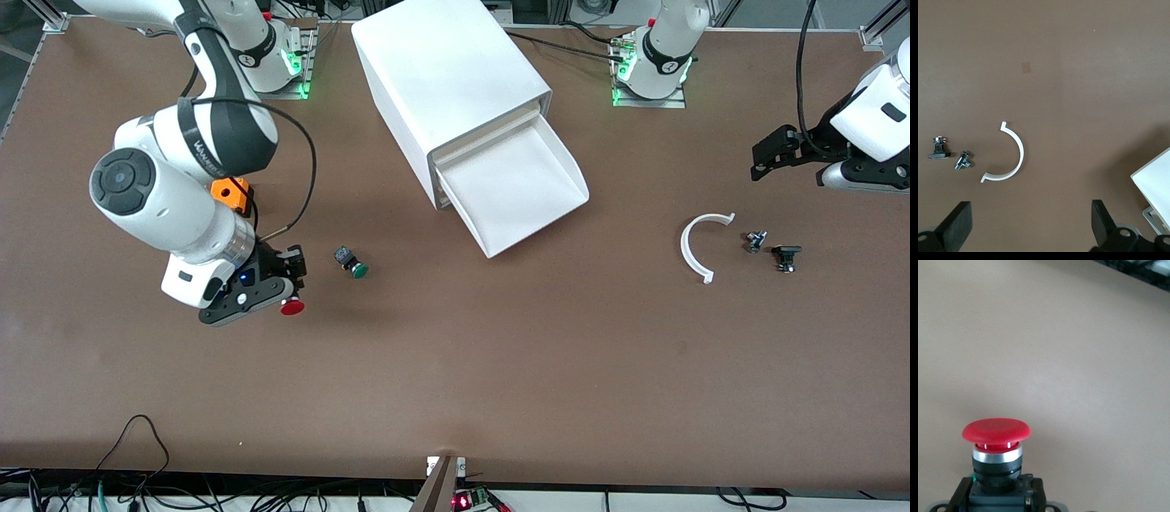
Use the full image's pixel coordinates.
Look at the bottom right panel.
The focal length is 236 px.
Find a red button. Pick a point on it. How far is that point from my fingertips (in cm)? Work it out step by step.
Where the fingertips would meet: pixel (1002, 492), depth ≈ 16.4 cm
Red button: pixel (996, 431), depth ≈ 13.3 cm
Forward = object depth - fingertip depth = 13.3 - 16.4 = -3.1 cm
Right of the fingertips ≈ -0.2 cm
Down from the fingertips ≈ -4.6 cm
Distance = √(forward² + right² + down²) = √((-3.1)² + (-0.2)² + (-4.6)²) = 5.6 cm
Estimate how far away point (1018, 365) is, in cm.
42.9
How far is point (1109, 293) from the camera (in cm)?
41.0
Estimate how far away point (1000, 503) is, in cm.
13.0
